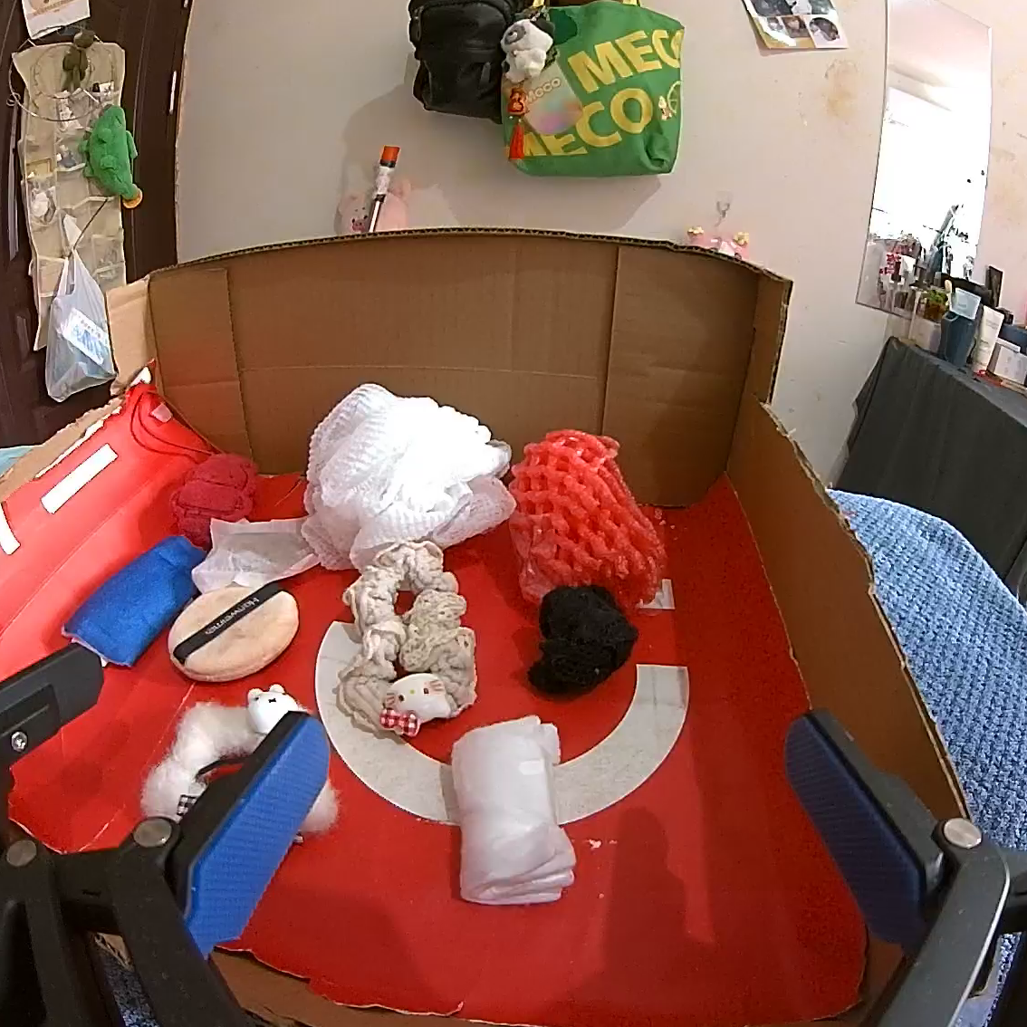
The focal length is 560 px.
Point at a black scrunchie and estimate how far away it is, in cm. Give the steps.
Pixel: (581, 639)
Opposite edges: (575, 697), (595, 586)
Apparent size = √((595 − 575)² + (697 − 586)²) = 113 px
True size ≈ 3.9 cm
Distance = focal length × true size ÷ apparent size = 560 × 3.9 ÷ 113 = 19.3 cm
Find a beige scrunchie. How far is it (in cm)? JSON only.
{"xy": [414, 630], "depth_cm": 18.2}
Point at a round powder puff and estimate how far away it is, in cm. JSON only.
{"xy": [233, 630], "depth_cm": 17.8}
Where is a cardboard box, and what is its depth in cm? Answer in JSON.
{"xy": [464, 327], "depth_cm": 25.3}
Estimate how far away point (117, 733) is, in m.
0.14
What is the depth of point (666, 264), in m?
0.23
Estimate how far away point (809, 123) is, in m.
0.80
